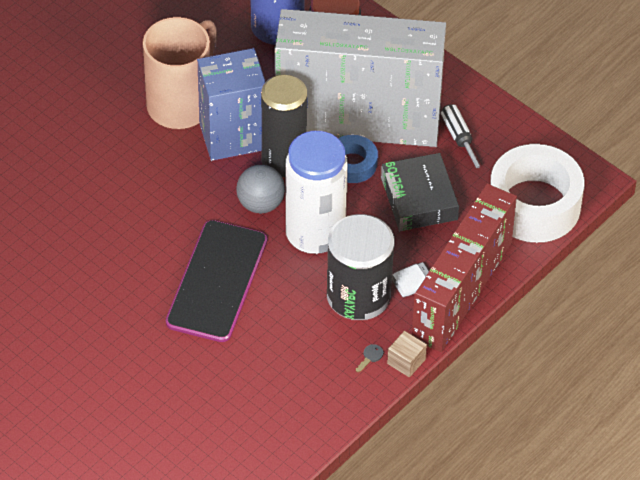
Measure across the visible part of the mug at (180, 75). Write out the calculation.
True size ~ 13.4 cm
Edge pixels: (180, 18), (180, 128)
Size in pixels = 128 - 18 = 110 px
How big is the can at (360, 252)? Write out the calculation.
True size ~ 12.4 cm
Edge pixels: (357, 319), (362, 215)
Size in pixels = sqrt((362 - 357)**2 + (319 - 215)**2) = 104 px
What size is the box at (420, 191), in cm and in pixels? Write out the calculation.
True size ~ 7.5 cm
Edge pixels: (388, 198), (451, 185)
Size in pixels = sqrt((451 - 388)**2 + (198 - 185)**2) = 64 px
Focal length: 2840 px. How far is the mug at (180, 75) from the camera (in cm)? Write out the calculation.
Depth = focal length * true size / size in pixels = 2840 * 13.4 / 110 = 346.0 cm
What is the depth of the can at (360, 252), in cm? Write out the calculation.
Depth = focal length * true size / size in pixels = 2840 * 12.4 / 104 = 338.6 cm
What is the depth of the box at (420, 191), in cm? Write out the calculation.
Depth = focal length * true size / size in pixels = 2840 * 7.5 / 64 = 332.8 cm
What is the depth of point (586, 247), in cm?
448.3
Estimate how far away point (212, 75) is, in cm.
330.4
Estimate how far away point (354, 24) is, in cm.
330.4
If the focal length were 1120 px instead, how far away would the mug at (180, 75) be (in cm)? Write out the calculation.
Depth = focal length * true size / size in pixels = 1120 * 13.4 / 110 = 136.4 cm
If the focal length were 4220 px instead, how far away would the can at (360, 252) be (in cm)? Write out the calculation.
Depth = focal length * true size / size in pixels = 4220 * 12.4 / 104 = 503.2 cm
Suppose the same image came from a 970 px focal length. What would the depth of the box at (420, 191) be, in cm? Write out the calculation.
Depth = focal length * true size / size in pixels = 970 * 7.5 / 64 = 113.7 cm
